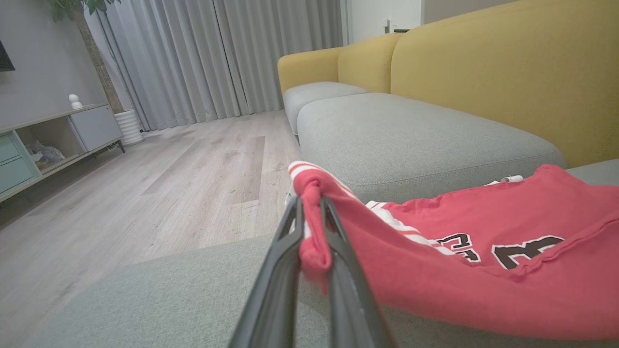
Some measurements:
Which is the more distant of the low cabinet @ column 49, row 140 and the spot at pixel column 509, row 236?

low cabinet @ column 49, row 140

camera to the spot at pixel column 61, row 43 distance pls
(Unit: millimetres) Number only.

2120

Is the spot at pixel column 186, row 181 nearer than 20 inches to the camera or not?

no

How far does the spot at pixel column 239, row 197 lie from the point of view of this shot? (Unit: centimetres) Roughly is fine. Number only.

119

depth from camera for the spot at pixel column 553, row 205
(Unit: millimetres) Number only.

270

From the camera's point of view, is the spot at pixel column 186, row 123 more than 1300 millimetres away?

yes

